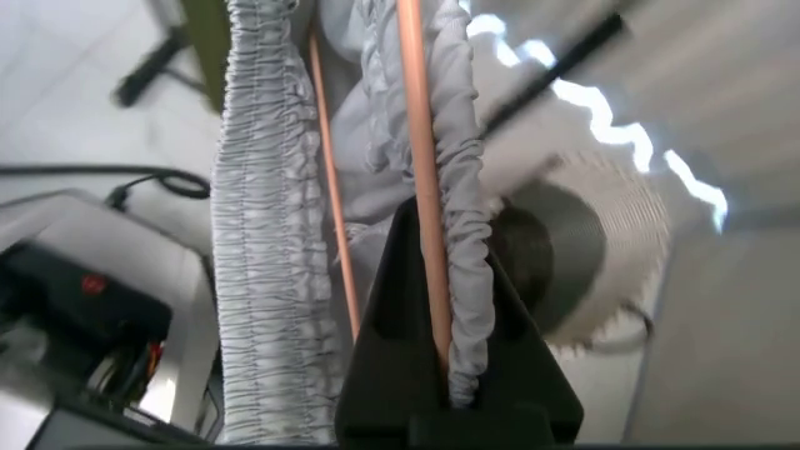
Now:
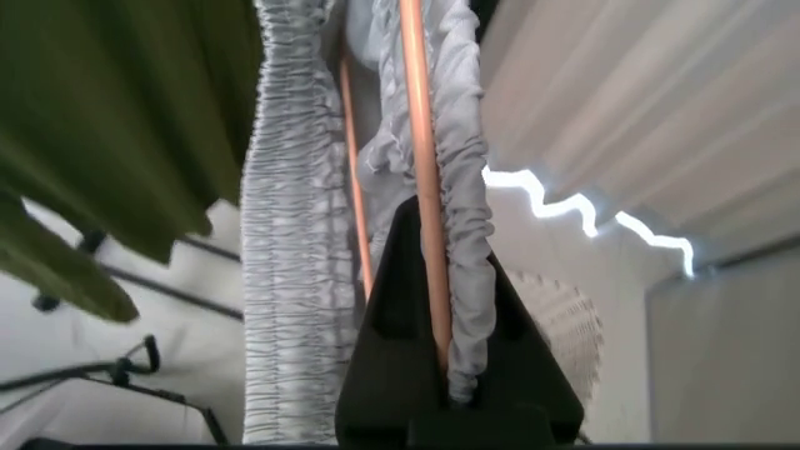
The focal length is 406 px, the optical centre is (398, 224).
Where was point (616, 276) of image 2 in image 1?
[651, 213]
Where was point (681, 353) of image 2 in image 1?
[692, 289]
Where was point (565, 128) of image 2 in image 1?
[663, 50]
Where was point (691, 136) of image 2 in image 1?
[787, 84]
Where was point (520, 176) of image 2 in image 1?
[593, 95]
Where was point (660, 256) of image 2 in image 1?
[695, 204]
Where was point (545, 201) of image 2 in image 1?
[608, 126]
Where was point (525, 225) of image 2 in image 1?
[584, 144]
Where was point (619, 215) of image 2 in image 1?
[669, 156]
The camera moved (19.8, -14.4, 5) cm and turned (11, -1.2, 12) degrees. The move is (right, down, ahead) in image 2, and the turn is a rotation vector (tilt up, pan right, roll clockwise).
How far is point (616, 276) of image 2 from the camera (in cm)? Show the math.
In image 1: (651, 213)
Lens distortion: small
With the camera's turn undone = (651, 213) rotated by (-11, 1.2, -12) degrees = (663, 237)
Parallax in x = 663 − 616 = 47 px
Pixels from centre = 663 − 398 = 265 px
Depth = (focal length × move right − pixels from centre × move ahead) / parallax = (406 × 19.8 − 265 × 5) / 47 = (8038.8 − 1325) / 47 = 6713.8 / 47 = 142.8 cm
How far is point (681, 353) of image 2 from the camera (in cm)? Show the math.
In image 1: (692, 289)
Lens distortion: small
With the camera's turn undone = (692, 289) rotated by (-11, 1.2, -12) degrees = (732, 305)
Parallax in x = 732 − 681 = 51 px
Pixels from centre = 732 − 398 = 334 px
Depth = (focal length × move right − pixels from centre × move ahead) / parallax = (406 × 19.8 − 334 × 5) / 51 = (8038.8 − 1670) / 51 = 6368.8 / 51 = 124.9 cm
